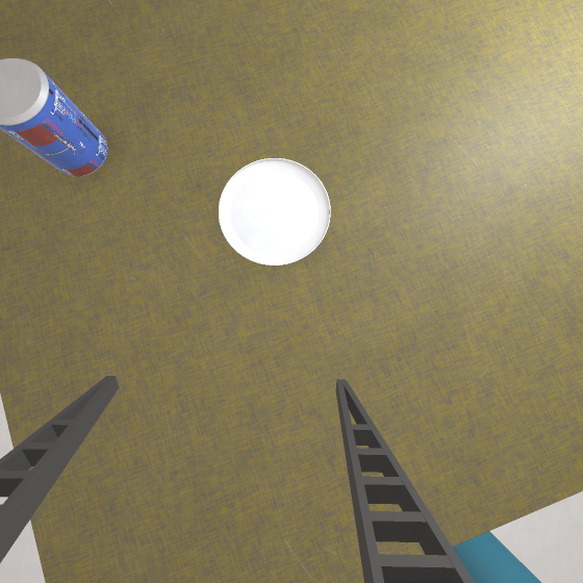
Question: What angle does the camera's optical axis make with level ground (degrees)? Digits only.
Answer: 82

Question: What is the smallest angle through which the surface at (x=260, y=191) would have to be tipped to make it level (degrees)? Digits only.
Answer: 0

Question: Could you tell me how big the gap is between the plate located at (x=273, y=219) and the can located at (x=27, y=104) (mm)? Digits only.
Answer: 166

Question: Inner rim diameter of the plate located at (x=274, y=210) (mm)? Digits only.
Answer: 142

